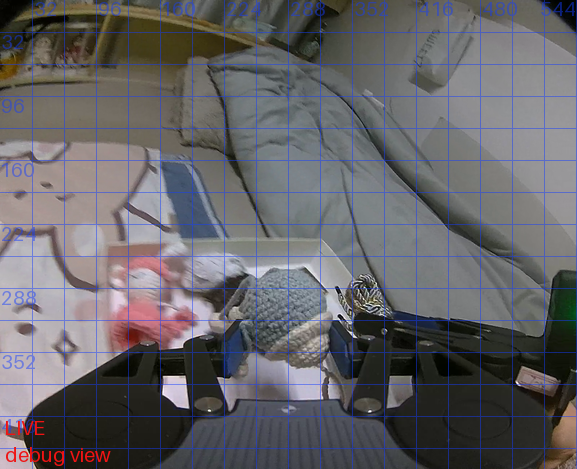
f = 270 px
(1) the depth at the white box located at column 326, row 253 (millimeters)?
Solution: 417
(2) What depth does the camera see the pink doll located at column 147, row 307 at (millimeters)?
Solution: 212
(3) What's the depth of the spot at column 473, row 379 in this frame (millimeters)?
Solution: 61
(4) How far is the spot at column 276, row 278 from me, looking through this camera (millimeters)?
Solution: 143
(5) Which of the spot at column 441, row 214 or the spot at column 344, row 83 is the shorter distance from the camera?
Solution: spot at column 441, row 214
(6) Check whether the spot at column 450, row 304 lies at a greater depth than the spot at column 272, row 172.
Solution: no
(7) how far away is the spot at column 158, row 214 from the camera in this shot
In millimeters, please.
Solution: 353
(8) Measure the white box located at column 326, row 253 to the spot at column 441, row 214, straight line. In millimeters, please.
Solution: 388
